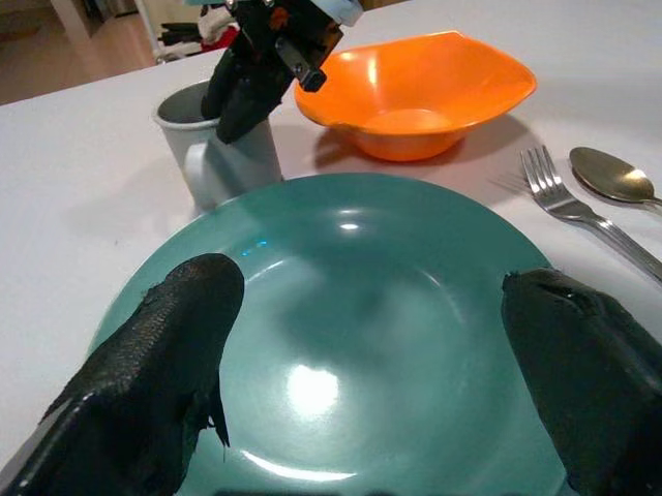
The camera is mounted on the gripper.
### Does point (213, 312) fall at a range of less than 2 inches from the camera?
No

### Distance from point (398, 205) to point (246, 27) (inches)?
~5.1 inches

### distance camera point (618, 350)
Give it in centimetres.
~6.5 centimetres

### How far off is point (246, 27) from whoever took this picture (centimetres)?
~21.5 centimetres

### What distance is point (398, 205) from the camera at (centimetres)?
~26.0 centimetres

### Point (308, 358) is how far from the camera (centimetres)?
~21.5 centimetres

